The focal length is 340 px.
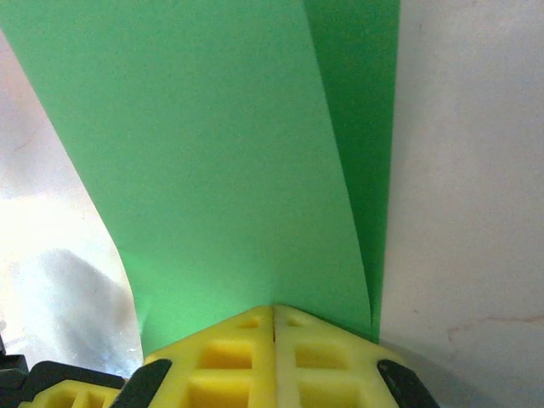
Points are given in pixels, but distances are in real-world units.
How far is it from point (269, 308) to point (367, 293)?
0.026 meters

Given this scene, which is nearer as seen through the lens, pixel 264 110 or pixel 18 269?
pixel 264 110

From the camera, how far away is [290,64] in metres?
0.070

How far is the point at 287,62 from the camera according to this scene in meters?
0.071

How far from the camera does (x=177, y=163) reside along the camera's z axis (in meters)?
0.101

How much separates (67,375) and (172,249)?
8.7 cm

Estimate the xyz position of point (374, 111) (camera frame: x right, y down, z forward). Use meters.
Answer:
(0.020, -0.018, 0.065)

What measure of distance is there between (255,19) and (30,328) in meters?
0.272

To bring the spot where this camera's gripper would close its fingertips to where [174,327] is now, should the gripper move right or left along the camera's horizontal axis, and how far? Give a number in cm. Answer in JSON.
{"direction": "left", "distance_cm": 3.7}

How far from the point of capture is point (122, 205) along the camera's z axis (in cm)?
12.5

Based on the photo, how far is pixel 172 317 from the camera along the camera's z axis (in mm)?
124

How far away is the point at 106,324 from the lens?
162 mm

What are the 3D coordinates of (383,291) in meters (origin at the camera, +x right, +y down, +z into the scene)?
(0.025, 0.019, 0.074)

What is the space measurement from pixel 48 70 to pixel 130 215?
0.070 m

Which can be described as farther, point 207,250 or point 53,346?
point 53,346

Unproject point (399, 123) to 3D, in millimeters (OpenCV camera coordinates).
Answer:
(25, -16, 65)

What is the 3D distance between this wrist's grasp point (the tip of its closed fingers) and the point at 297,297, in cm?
1.3

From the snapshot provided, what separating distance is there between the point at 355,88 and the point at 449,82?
16 millimetres

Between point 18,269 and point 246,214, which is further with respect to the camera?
point 18,269

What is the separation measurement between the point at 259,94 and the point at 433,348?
0.222 ft

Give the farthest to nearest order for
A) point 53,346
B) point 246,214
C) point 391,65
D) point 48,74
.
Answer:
point 53,346 → point 48,74 → point 246,214 → point 391,65

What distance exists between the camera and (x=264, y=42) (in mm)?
72

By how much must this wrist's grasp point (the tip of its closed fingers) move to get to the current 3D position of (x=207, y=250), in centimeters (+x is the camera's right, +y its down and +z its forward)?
(-2.0, -2.0, 0.8)

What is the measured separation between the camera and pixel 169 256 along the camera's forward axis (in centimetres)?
11.5

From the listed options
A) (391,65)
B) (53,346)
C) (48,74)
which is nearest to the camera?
(391,65)

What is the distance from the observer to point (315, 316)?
86 mm

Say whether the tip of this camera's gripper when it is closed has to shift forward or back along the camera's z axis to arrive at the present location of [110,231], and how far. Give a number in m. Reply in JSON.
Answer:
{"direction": "forward", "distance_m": 0.043}
